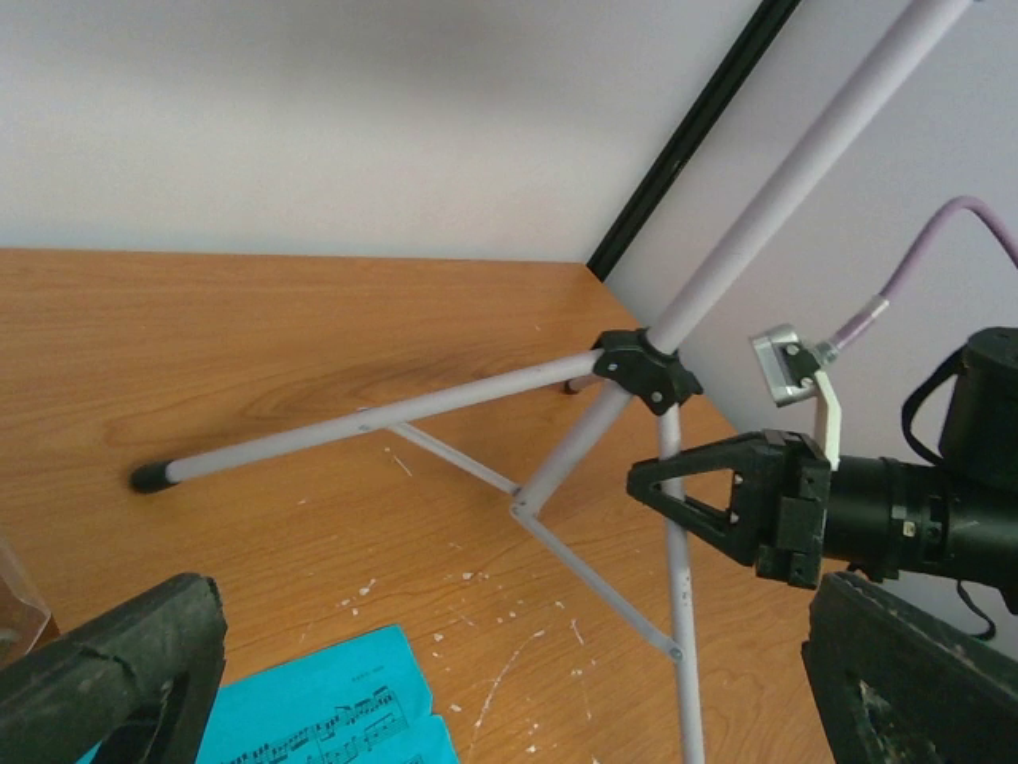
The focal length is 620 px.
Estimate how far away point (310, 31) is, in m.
0.50
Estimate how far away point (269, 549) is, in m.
0.41
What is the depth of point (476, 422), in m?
0.60
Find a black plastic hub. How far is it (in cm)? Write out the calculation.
Position in the image: (644, 370)
Edge pixels: (599, 338), (688, 398)
Size in pixels = sqrt((688 - 599)^2 + (398 - 338)^2) = 107 px
Actual size: about 6.1 cm
Distance from the camera = focal length * actual size / size in pixels = 620 * 6.1 / 107 = 35.3 cm
